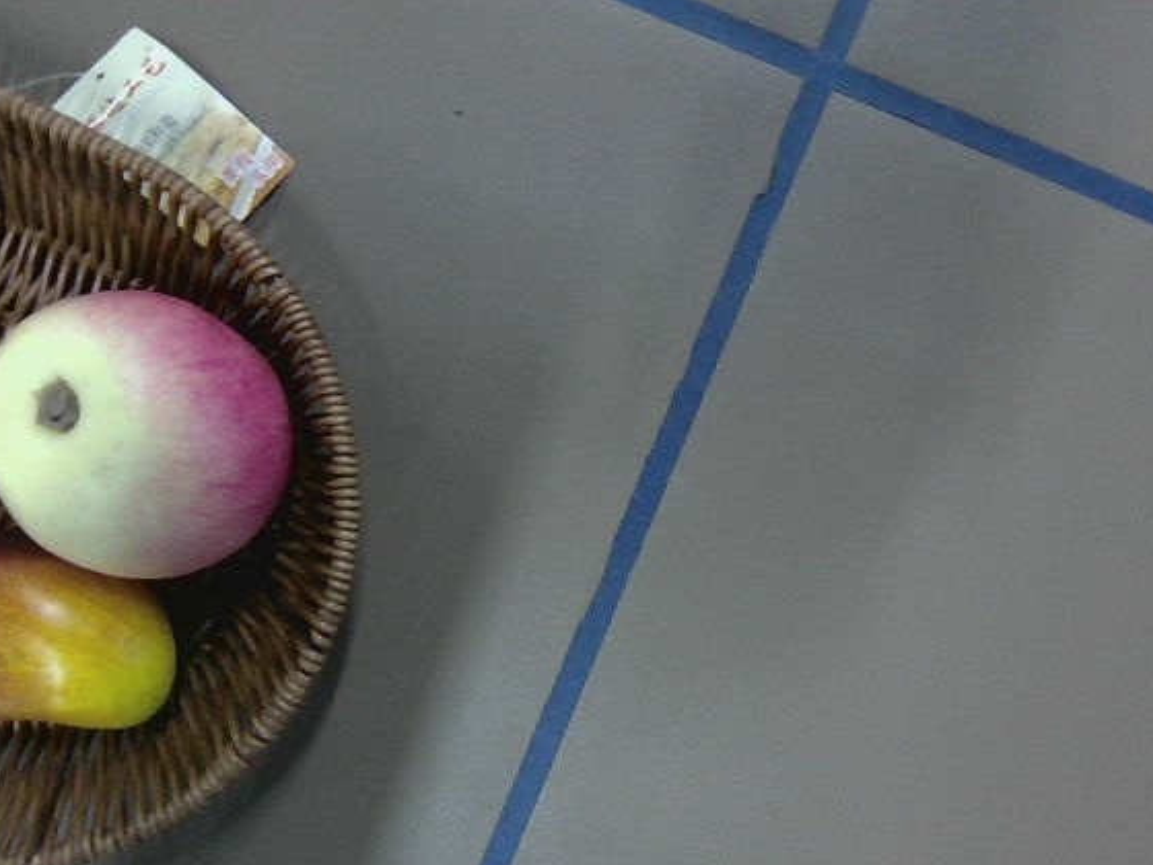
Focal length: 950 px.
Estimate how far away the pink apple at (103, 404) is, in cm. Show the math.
Real size ≈ 8.2 cm
Edge pixels: (21, 322), (244, 545)
Apparent size = √((244 - 21)² + (545 - 322)²) = 315 px
Distance = focal length · real size / apparent size = 950 · 8.2 / 315 = 24.7 cm
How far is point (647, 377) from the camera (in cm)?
32.5
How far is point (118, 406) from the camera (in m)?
0.239
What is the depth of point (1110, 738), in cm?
33.1
